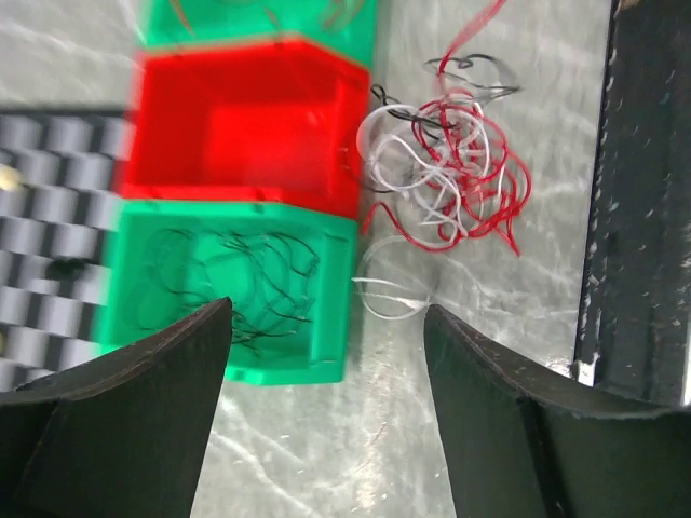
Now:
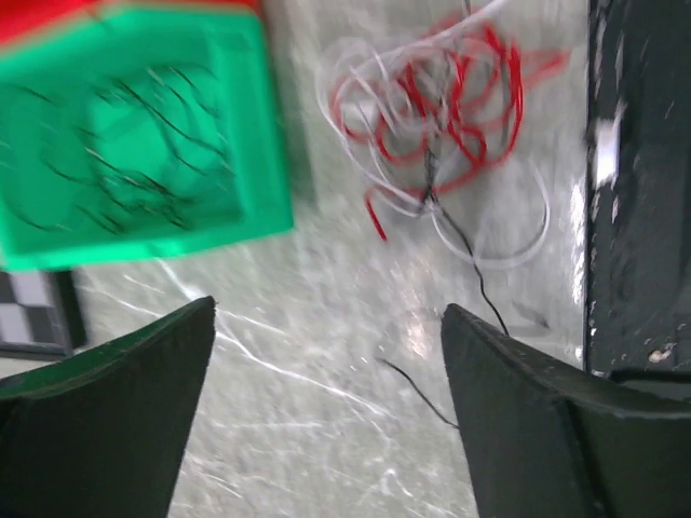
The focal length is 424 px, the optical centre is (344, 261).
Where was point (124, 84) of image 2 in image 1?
[239, 237]
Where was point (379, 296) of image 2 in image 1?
[392, 450]
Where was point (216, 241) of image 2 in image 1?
[288, 378]
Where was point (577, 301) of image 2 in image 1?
hidden
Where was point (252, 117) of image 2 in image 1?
[336, 292]
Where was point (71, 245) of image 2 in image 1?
hidden
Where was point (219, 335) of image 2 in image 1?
[241, 449]
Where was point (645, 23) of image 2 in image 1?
[613, 305]
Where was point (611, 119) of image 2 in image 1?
[588, 361]
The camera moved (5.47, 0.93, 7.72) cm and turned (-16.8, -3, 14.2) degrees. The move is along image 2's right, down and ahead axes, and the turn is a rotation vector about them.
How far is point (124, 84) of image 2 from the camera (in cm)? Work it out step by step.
Same point in image 1: (239, 237)
Lens distortion: small
With the camera's turn undone = (239, 237) rotated by (16.8, 3, -14.2) degrees = (239, 135)
Shift in x = 239 - 124 = 115 px
Pixels from centre = 239 - 344 = -105 px
Depth = (focal length * move right - pixels from centre * move ahead) / shift = (424 * 5.47 - (-105) * 7.72) / 115 = (2319.28 - (-810.6)) / 115 = 3129.88 / 115 = 27.2 cm
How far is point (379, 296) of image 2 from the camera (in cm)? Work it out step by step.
Same point in image 1: (392, 450)
Lens distortion: small
With the camera's turn undone = (392, 450) rotated by (16.8, 3, -14.2) degrees = (437, 298)
Shift in x = 437 - 379 = 58 px
Pixels from centre = 437 - 344 = 93 px
Depth = (focal length * move right - pixels from centre * move ahead) / shift = (424 * 5.47 - 93 * 7.72) / 58 = (2319.28 - 717.96) / 58 = 1601.32 / 58 = 27.6 cm
